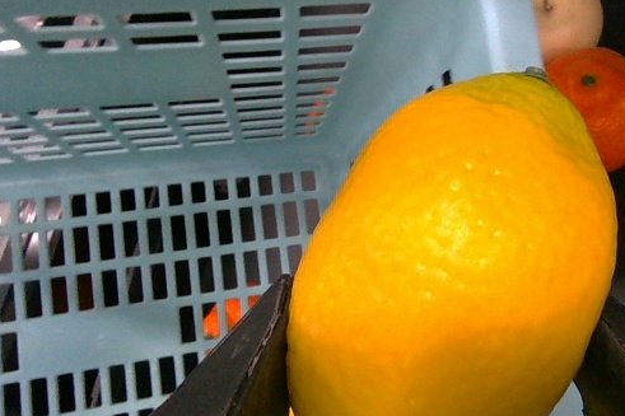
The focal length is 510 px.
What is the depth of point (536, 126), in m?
0.08
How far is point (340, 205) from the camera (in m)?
0.09
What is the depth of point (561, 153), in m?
0.08
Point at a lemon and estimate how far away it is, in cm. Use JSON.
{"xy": [456, 276], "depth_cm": 7.0}
